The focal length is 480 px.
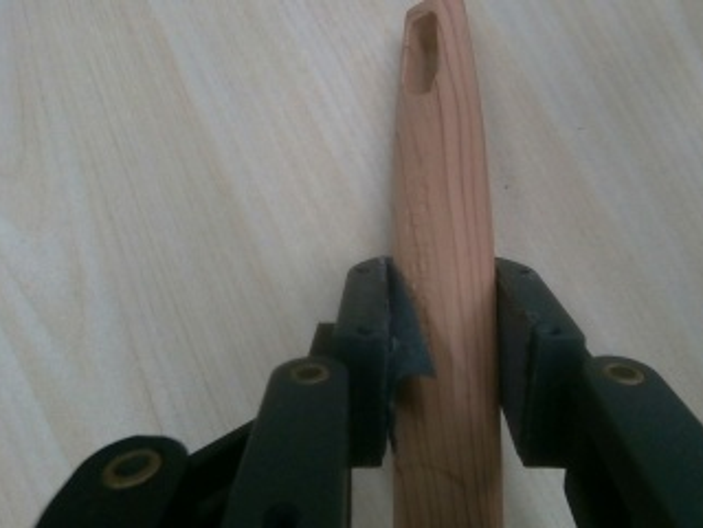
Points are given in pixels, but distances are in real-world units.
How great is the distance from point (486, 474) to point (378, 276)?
0.129 feet

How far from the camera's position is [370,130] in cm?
12.4

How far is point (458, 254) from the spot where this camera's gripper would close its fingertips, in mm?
27

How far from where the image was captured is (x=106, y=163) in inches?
4.94

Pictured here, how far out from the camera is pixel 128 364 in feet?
0.38

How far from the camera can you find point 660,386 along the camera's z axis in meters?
0.06

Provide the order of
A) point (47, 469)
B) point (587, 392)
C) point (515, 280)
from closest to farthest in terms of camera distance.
1. point (587, 392)
2. point (515, 280)
3. point (47, 469)

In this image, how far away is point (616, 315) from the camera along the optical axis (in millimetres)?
112

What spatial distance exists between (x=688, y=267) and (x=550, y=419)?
7.2 centimetres

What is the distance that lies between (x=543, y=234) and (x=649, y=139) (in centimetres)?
4.0

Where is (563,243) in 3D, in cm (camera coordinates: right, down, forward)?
(5.3, -0.5, 11.6)

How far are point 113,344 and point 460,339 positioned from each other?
0.08m

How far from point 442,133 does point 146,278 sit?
78 millimetres

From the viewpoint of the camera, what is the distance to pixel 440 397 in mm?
82

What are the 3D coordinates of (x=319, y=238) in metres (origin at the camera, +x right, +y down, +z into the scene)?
(-0.008, -0.006, 0.119)

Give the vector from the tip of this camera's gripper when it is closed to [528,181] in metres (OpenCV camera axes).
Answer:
(0.027, -0.028, 0.008)

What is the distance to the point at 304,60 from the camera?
0.419 ft

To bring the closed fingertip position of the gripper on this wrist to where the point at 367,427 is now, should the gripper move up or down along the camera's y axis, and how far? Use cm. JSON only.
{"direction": "down", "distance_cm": 1.9}

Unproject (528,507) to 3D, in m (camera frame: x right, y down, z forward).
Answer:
(0.038, 0.052, 0.098)

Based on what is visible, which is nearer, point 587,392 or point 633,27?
point 587,392

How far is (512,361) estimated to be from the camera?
0.253 ft

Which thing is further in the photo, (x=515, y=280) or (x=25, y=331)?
(x=25, y=331)

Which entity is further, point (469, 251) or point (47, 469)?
point (47, 469)

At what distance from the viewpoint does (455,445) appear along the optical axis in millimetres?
80

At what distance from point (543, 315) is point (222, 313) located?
75 millimetres

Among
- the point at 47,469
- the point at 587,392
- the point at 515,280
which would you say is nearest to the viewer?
the point at 587,392

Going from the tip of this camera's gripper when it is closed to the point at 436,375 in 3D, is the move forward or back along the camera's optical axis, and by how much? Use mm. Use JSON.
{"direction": "back", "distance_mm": 29}
